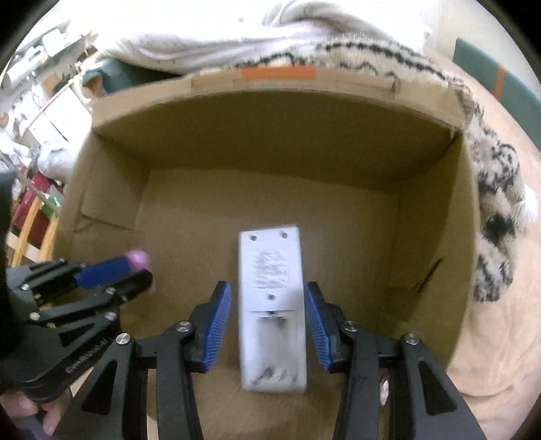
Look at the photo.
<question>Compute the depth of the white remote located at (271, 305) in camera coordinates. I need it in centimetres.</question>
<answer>It's about 14.3cm away.</answer>
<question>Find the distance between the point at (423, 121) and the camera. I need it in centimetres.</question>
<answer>That's 6.5cm.</answer>
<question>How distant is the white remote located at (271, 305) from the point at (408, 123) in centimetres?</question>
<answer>14.1cm</answer>
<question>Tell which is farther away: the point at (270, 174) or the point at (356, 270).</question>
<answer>The point at (270, 174), it's more distant.</answer>
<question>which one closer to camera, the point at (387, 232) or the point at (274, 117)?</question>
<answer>The point at (274, 117) is closer to the camera.</answer>
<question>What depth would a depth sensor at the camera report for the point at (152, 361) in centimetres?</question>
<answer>I'd say 6.1cm.</answer>
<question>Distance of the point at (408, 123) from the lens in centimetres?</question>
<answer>Close to 7.1cm.</answer>
